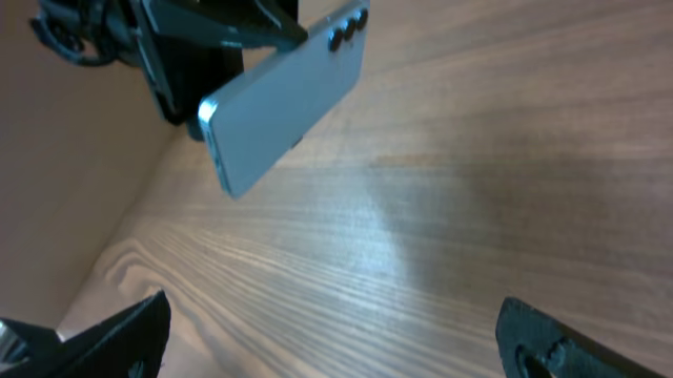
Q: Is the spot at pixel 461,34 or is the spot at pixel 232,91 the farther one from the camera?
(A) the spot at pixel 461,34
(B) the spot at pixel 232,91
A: A
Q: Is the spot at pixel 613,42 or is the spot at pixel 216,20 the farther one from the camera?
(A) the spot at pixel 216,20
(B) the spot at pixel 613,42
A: B
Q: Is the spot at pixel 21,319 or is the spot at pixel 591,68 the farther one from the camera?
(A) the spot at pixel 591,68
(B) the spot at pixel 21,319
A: B
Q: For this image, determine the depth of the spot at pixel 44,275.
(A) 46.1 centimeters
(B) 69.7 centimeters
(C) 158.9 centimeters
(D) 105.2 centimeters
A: B
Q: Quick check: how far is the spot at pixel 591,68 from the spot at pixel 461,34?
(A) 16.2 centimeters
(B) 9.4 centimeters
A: A
